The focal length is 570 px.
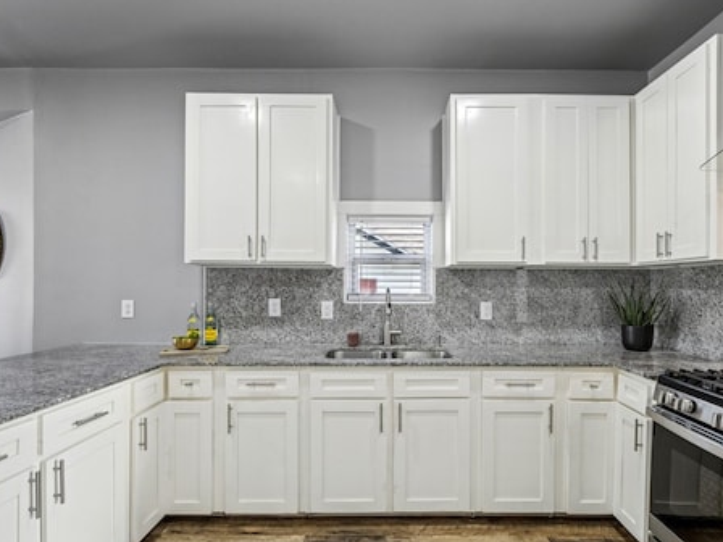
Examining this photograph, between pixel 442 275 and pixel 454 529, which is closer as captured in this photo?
pixel 454 529

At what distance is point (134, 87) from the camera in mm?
3709

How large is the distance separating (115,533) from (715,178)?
2940 mm

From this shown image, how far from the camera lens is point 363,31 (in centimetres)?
310

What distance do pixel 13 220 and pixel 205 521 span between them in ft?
7.46

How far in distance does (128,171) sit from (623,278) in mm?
3193

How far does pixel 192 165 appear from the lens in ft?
10.7

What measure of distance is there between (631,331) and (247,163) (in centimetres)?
237

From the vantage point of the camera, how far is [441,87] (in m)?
3.61

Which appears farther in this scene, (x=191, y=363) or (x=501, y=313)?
(x=501, y=313)

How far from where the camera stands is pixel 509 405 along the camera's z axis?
2.91m

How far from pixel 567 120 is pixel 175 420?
8.76ft

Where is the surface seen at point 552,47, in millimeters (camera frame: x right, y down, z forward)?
(1098, -1279, 3248)

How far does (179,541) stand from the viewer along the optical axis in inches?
110

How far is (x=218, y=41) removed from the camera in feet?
10.7

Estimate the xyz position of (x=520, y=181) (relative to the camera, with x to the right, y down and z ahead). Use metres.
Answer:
(0.89, -0.50, 3.17)

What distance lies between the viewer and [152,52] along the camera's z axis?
3.44m

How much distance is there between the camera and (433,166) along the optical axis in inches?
142

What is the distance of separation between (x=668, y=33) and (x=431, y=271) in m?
1.87

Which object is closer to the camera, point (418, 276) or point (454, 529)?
point (454, 529)

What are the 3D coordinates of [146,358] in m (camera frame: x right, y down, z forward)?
(-1.13, 0.46, 3.07)
